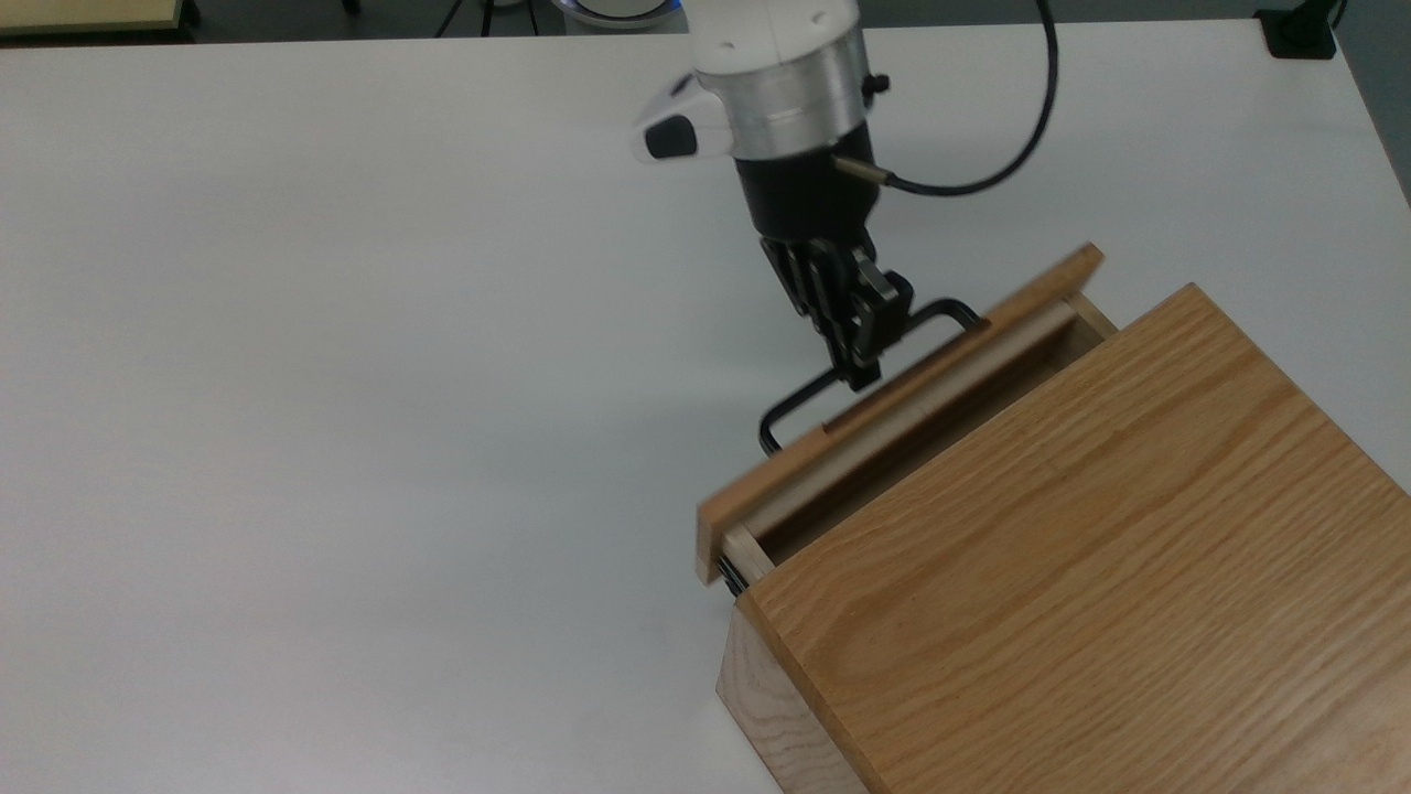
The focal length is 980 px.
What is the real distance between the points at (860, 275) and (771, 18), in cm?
15.0
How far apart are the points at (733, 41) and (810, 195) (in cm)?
9.1
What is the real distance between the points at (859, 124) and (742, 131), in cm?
7.4
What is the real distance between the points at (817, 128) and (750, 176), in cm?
5.3
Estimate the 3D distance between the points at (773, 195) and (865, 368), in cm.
13.6
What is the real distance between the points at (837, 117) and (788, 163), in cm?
3.9
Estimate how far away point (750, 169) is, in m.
0.53
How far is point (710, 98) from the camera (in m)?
0.50
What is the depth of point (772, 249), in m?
0.63
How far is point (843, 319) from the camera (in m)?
0.58
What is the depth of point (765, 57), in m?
0.47
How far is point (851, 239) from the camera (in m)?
0.54
